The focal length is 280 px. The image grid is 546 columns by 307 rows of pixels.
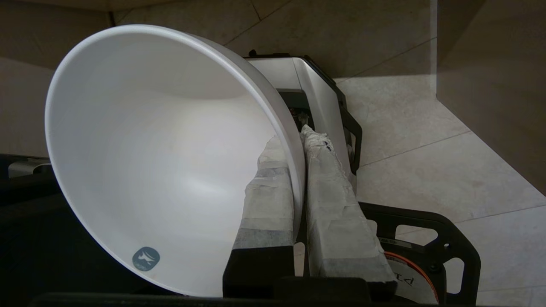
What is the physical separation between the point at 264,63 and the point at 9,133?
0.871 m

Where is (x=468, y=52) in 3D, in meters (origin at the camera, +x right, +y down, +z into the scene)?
(0.377, -0.199, 0.527)

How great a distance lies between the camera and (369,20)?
0.879 metres

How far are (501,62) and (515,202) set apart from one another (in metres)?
0.807

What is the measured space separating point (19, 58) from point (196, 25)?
590 millimetres

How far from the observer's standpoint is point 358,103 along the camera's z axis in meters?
0.987

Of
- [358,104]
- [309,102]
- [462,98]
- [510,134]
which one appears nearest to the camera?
[510,134]

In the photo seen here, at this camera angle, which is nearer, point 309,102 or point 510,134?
point 510,134

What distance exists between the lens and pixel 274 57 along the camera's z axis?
88.0 centimetres

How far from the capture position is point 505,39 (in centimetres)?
37.9

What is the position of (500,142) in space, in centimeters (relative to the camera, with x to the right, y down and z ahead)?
(35.1, -2.0, 42.2)

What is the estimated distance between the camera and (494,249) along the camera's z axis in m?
1.032

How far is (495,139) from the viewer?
436mm

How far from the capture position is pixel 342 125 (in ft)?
2.693

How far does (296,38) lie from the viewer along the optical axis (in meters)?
0.970

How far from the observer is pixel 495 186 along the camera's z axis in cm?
94.6

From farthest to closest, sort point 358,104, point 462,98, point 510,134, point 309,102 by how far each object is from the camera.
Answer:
point 358,104 → point 309,102 → point 462,98 → point 510,134

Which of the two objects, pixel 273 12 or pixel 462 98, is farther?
pixel 273 12

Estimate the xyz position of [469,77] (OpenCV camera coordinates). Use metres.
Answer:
(0.387, -0.154, 0.541)

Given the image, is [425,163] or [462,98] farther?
[425,163]

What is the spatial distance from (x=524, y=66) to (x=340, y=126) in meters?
0.490

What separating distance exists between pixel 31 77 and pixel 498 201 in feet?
5.523

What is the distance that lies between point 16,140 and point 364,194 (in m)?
1.270
